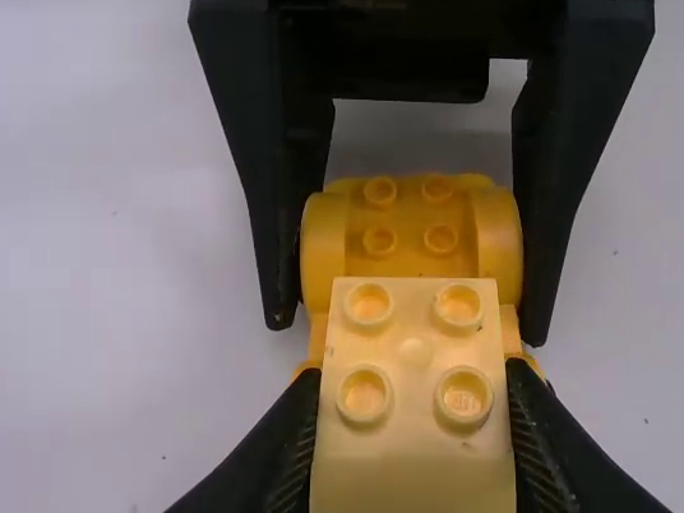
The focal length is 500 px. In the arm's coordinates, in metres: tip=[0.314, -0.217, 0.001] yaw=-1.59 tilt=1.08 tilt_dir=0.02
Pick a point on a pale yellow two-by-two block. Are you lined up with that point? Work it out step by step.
Pale yellow two-by-two block: pixel (412, 462)
Going straight down, the gripper lands at: (410, 392)
Error right in the picture ≈ 0.001 m
Error up in the picture ≈ -0.014 m
Picture right, in the arm's axes = (cos(yaw), sin(yaw)) = (cos(-1.59), sin(-1.59)) = (-0.019, -1.000)
Picture up, in the arm's axes = (-sin(yaw), cos(yaw)) = (1.000, -0.019)
Move = error right × picture right + error up × picture up = 0.001 × (-0.019, -1.000) + (-0.014) × (1.000, -0.019) = (-0.014, -0.001) m
New position = tip + move = (0.314, -0.217) + (-0.014, -0.001) = (0.300, -0.218) m
Length of the move = √((-0.014)² + (-0.001)²) = 0.014 m
Lined up (within 0.02 m)? 0.014 < 0.02, so yes
